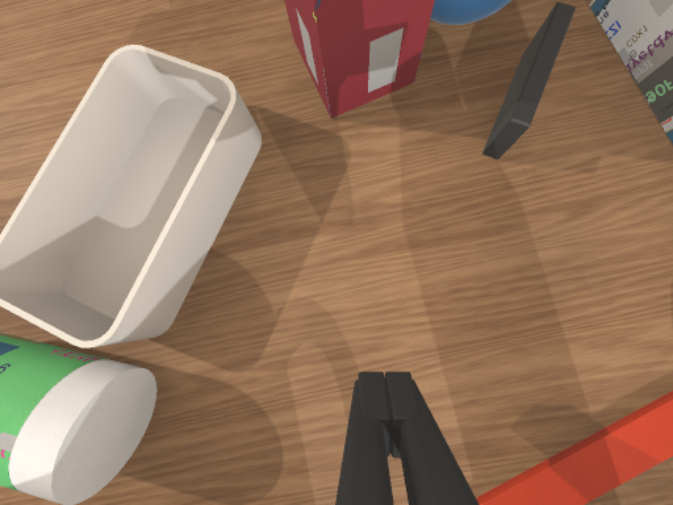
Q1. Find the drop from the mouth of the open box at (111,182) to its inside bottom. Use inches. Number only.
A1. 1.2

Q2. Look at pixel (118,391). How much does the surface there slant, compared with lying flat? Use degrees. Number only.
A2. 90

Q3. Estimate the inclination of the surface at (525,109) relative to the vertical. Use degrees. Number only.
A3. 90

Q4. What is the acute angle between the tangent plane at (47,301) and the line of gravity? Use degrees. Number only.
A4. 0

